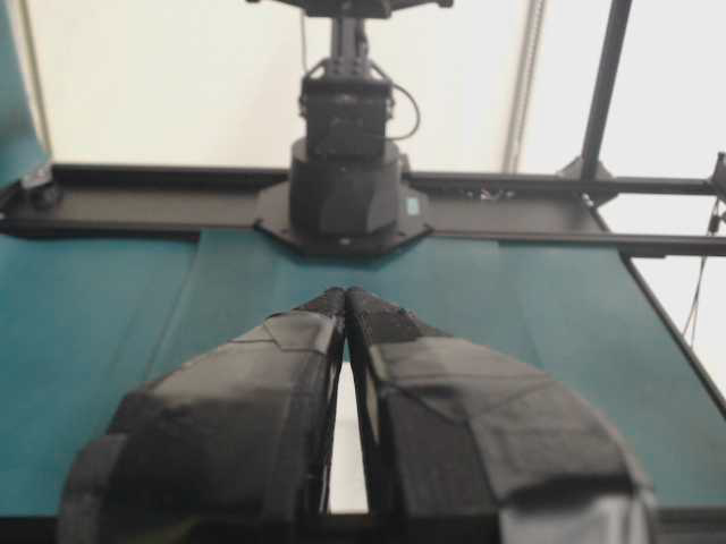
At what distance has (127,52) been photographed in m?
1.383

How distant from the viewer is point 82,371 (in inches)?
24.13

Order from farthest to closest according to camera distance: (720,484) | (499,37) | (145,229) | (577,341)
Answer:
1. (499,37)
2. (145,229)
3. (577,341)
4. (720,484)

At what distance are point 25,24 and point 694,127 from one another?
4.265 feet

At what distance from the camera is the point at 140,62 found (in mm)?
1390

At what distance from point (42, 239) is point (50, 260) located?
0.053 meters

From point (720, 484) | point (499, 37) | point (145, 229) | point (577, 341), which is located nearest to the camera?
point (720, 484)

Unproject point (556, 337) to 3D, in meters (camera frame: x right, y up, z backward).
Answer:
(0.189, -0.064, -0.660)

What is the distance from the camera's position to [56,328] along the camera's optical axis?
26.33 inches

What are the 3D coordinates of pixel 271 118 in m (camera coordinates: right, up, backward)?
(-0.154, 0.295, -1.426)

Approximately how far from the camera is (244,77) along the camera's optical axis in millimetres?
1390

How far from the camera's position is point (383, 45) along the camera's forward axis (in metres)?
1.342

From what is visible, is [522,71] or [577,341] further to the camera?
[522,71]

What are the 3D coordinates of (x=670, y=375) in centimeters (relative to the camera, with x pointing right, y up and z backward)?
(27.5, -9.3, -61.6)

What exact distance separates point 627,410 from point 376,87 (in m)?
0.388

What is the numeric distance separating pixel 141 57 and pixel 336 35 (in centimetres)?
78.1

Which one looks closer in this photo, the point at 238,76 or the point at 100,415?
the point at 100,415

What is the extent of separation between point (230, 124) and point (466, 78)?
46.9 centimetres

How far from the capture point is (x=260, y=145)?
4.771ft

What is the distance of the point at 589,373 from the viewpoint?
617 mm

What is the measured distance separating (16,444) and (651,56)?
4.091ft

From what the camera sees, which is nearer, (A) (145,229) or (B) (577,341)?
(B) (577,341)

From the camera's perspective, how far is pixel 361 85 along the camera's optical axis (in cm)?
72.7
